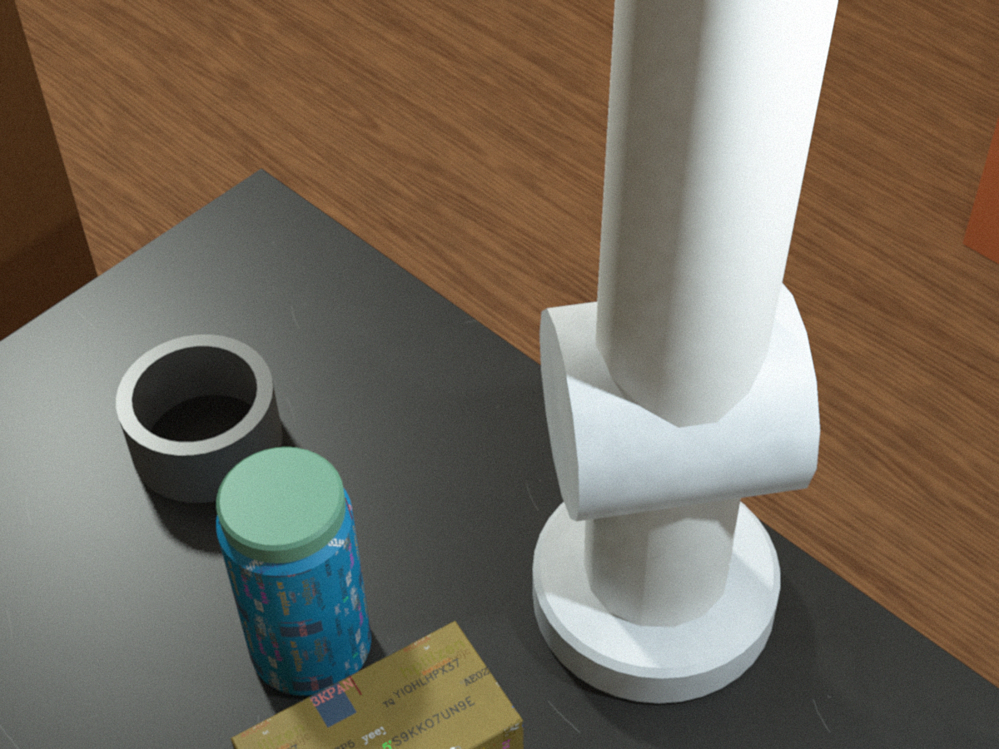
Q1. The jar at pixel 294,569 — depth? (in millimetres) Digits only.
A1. 806

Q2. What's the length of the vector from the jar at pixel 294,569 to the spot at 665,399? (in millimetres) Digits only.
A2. 209

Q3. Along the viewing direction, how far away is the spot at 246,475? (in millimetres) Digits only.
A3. 821

